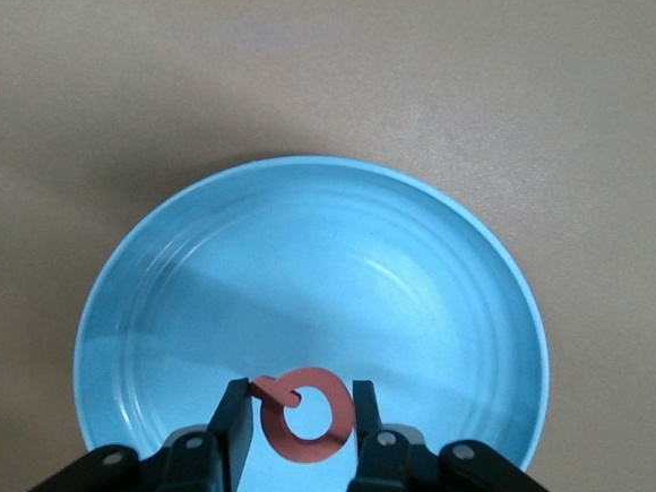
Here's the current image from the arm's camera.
**Estimate how far from the lens pixel (329, 476) is. (Unit: cm)**
20.8

**Say which is nearer to the lens: pixel (206, 460) or pixel (451, 29).**
pixel (206, 460)

**Range to pixel (89, 55) (cm)?**
17.6

